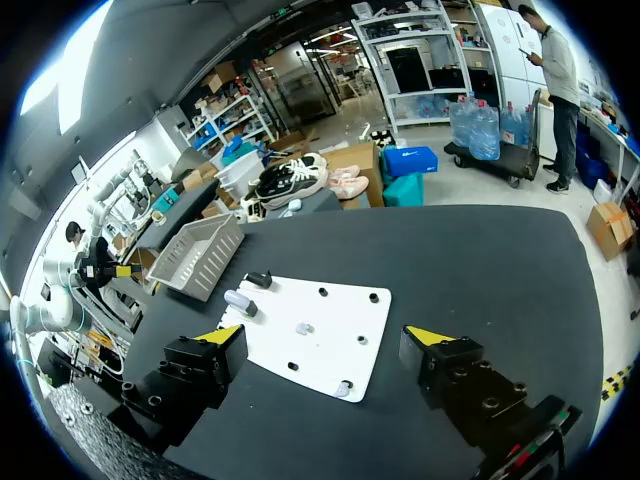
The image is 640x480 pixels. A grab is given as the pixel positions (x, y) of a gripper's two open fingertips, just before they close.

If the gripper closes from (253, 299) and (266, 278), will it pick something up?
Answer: No

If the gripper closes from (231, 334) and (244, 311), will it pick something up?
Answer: No

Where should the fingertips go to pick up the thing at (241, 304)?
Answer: [[238, 317], [250, 295]]

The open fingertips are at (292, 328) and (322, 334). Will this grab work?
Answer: Yes

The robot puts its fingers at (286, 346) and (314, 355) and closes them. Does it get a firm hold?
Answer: No

